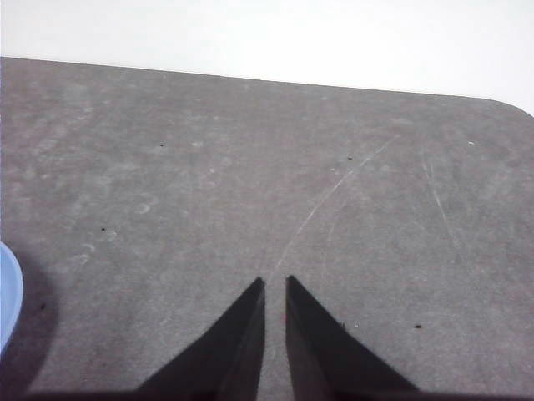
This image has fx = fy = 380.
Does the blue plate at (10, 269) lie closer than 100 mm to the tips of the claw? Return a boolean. False
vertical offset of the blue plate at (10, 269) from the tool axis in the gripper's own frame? 55 mm down
